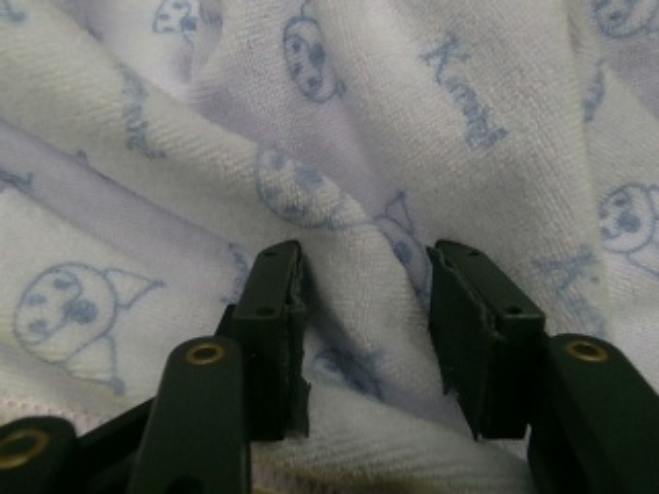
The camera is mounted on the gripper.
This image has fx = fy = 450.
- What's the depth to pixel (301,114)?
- About 127 millimetres from the camera.
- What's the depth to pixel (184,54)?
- About 143 millimetres from the camera.
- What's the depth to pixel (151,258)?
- About 123 millimetres from the camera.
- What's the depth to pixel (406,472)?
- About 87 millimetres from the camera.
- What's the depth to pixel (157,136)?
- About 106 millimetres from the camera.
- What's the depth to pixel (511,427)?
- About 78 millimetres from the camera.
